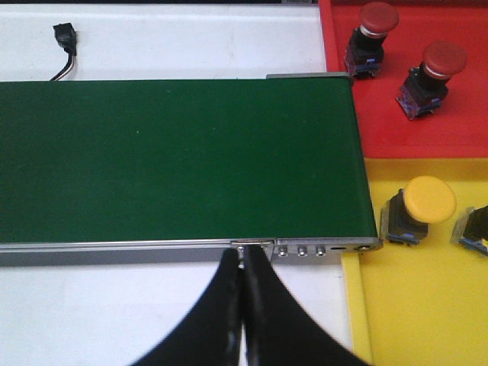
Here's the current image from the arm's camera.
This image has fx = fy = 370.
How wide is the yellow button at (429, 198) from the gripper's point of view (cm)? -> Around 4 centimeters, I'd say.
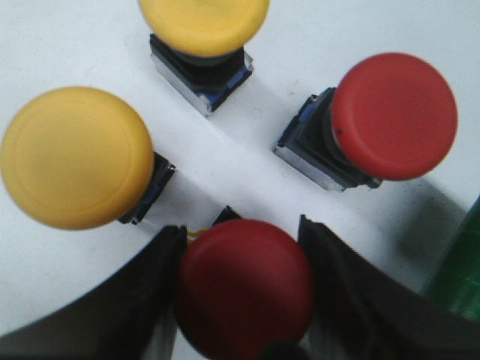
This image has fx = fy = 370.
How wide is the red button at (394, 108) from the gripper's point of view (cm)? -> Around 4 centimeters, I'd say.
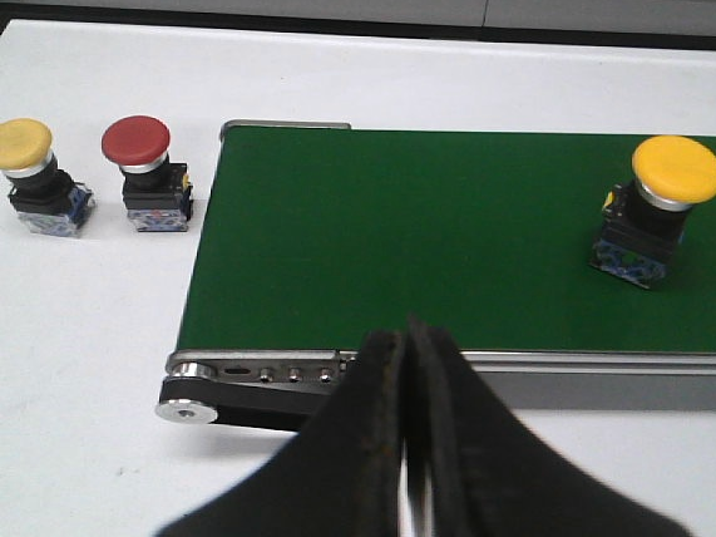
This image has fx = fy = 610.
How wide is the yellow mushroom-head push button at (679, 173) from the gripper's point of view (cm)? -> Around 4 centimeters, I'd say.
